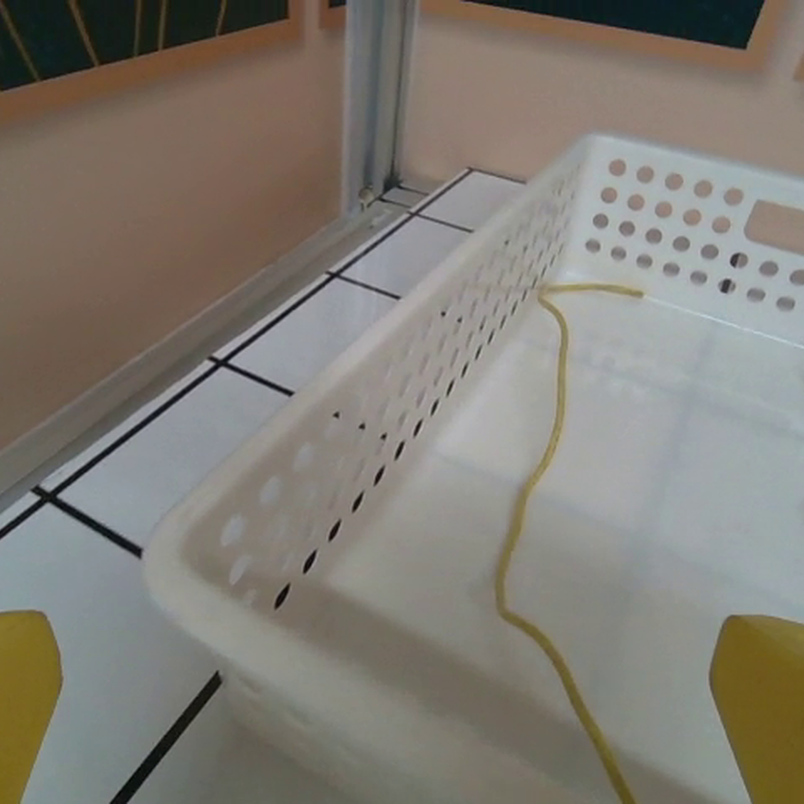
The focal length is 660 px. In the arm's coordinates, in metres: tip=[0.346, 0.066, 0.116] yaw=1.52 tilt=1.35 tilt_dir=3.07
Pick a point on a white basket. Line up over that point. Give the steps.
White basket: at (329, 561)
Going straight down, the gripper lands at: (369, 745)
Gap right in the image ≈ -0.009 m
Gap up in the image ≈ 0.086 m
Image right, in the arm's axes = (cos(yaw), sin(yaw)) = (cos(1.52), sin(1.52)) = (0.051, 0.999)
Image up, in the arm's axes = (-sin(yaw), cos(yaw)) = (-0.999, 0.051)
Move = gap right * image right + gap up * image up = -0.009 * (0.051, 0.999) + 0.086 * (-0.999, 0.051) = (-0.086, -0.005) m
New position = tip + move = (0.346, 0.066) + (-0.086, -0.005) = (0.260, 0.061) m
Length of the move = sqrt((-0.086)^2 + (-0.005)^2) = 0.086 m
Already lined up (within 0.02 m)? 0.086 >= 0.02, so no
